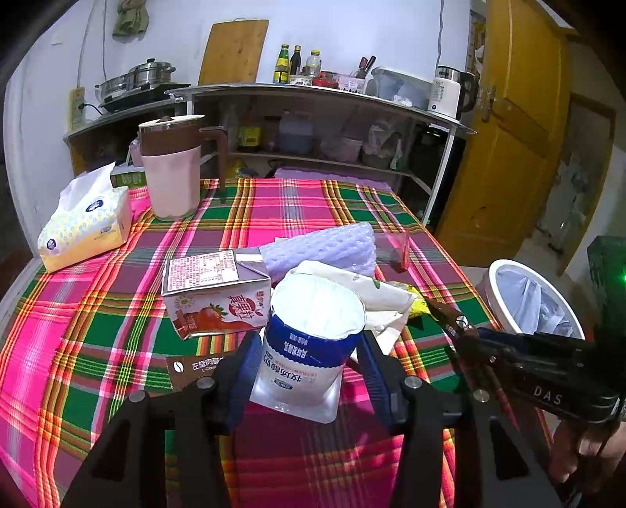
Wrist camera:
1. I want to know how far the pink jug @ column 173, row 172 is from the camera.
I'd estimate 9.6 inches.
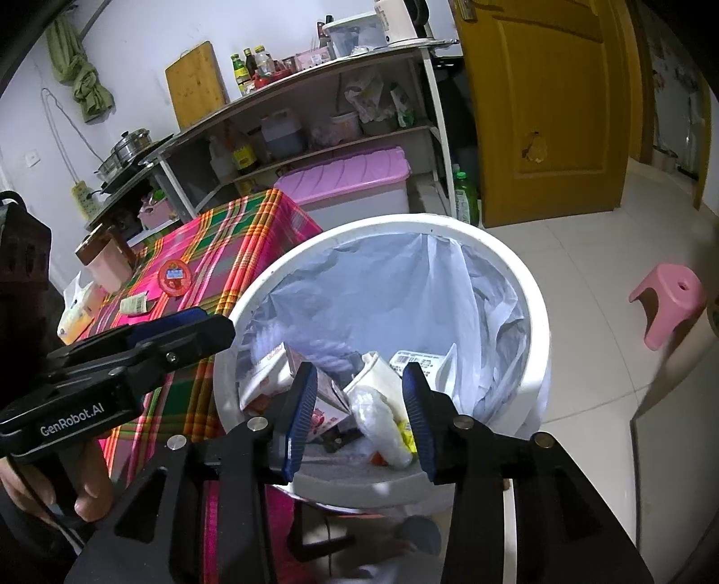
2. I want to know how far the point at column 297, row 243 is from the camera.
I'd estimate 17.3 inches.
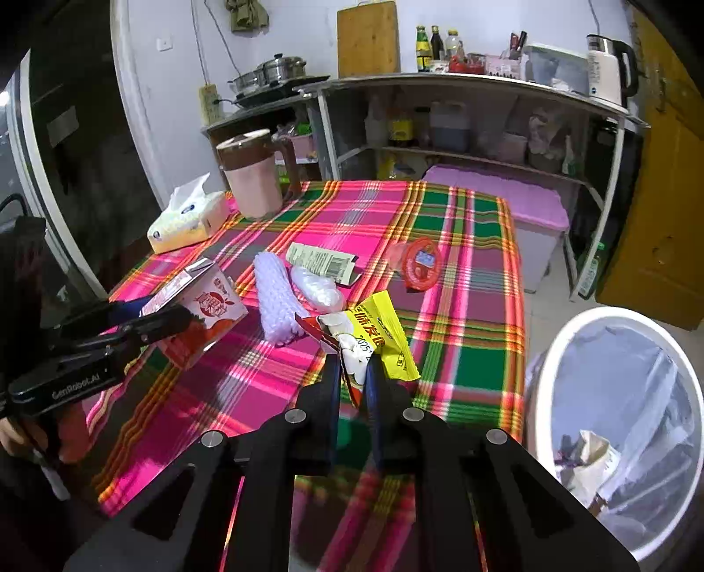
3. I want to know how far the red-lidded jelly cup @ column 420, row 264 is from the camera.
I'd estimate 9.2 inches.
